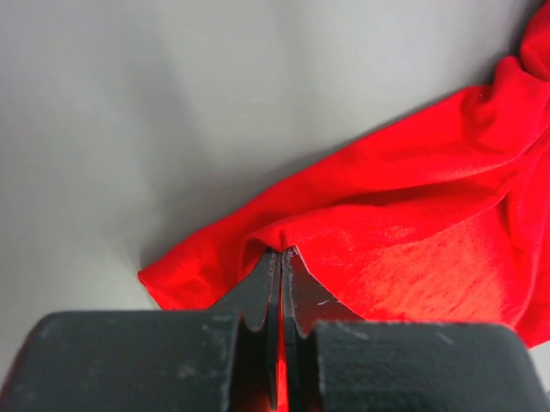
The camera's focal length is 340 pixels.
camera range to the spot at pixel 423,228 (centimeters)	20.7
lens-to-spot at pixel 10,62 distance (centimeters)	11.8
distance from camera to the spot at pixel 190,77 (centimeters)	14.6
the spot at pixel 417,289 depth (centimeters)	26.1
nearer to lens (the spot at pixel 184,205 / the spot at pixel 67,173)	spot at pixel 67,173
